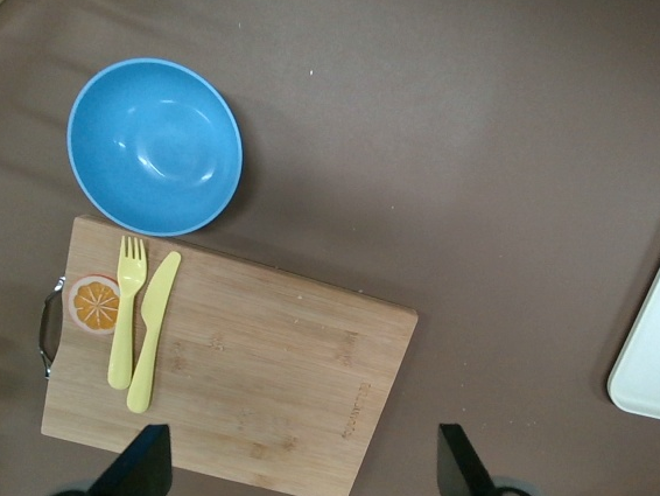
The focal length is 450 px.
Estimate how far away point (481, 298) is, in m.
0.446
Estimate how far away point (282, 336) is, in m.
0.437
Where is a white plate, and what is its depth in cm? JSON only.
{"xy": [658, 374], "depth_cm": 47.0}
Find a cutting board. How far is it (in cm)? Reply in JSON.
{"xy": [279, 362], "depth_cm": 44.5}
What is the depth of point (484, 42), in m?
0.383
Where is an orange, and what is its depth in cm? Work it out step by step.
Pixel: (95, 293)
Edges: (93, 276), (93, 332)
Size in the image = 332 − 276 = 56 px
True size ≈ 5.5 cm
Depth = focal length × true size ÷ size in the image = 450 × 5.5 ÷ 56 = 44.2 cm
